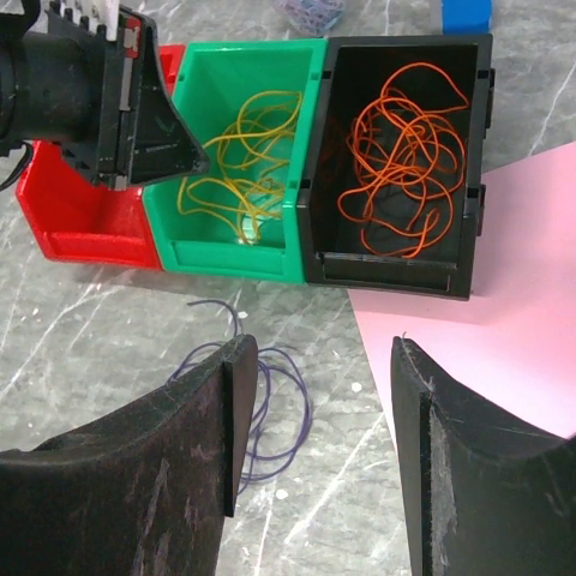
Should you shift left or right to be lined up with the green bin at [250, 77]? left
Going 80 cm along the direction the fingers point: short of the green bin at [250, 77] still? No
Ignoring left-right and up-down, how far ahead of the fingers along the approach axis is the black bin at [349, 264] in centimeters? 16.9
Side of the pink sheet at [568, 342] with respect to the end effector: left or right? right
